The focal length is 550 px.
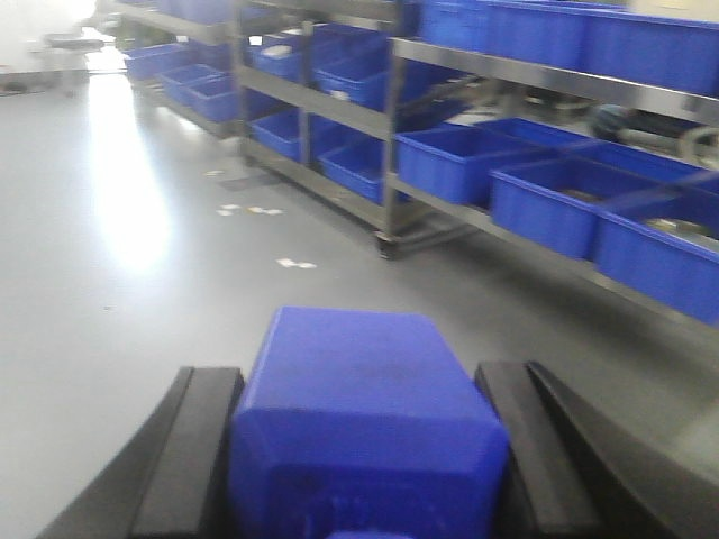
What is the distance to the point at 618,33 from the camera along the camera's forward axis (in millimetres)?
1342

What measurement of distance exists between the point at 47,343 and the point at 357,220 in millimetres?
1405

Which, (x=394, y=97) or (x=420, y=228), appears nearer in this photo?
(x=394, y=97)

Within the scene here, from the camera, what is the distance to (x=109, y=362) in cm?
161.9

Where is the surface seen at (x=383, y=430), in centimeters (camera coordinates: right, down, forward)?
(0.4, 2.9, 8.7)

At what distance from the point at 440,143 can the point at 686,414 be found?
1.207 meters

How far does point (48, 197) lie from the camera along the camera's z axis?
2.659 m

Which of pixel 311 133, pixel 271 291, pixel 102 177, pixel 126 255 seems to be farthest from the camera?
pixel 102 177

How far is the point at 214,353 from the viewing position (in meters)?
1.698

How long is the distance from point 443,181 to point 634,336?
2.728 ft

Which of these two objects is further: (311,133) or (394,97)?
(311,133)

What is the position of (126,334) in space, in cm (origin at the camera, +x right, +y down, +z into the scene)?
(-72.3, 27.3, 174.1)

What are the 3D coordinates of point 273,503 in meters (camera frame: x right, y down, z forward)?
(-0.013, 0.039, 0.084)

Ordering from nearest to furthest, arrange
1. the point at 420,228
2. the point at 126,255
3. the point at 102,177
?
the point at 126,255 < the point at 420,228 < the point at 102,177

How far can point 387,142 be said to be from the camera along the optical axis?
2.183 metres

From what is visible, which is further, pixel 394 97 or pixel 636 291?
pixel 394 97

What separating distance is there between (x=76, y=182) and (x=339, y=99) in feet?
4.795

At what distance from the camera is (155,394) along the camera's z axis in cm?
151.4

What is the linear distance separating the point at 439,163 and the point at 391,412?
1851mm

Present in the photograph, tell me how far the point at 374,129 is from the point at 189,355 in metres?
1.148

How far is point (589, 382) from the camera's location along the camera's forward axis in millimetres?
1645

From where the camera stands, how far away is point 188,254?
2.231m

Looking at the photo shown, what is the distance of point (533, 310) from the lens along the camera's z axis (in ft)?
6.530
